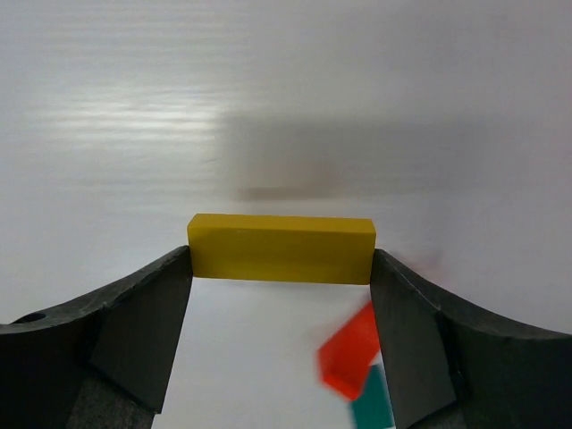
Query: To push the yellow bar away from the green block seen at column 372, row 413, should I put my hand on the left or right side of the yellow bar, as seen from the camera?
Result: Right.
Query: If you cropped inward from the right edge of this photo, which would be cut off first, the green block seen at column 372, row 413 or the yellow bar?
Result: The green block.
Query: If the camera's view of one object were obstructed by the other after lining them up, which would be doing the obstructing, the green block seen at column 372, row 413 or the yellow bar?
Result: The yellow bar.
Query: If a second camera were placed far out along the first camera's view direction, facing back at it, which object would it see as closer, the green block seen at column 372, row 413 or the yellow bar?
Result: The green block.
